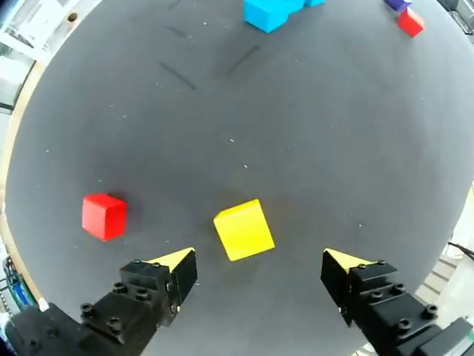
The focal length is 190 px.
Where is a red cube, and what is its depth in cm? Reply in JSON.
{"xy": [104, 210], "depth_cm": 11.1}
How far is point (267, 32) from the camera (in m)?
0.141
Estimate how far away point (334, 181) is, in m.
0.145
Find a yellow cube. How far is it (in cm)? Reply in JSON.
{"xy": [242, 226], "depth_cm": 11.2}
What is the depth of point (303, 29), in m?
0.144
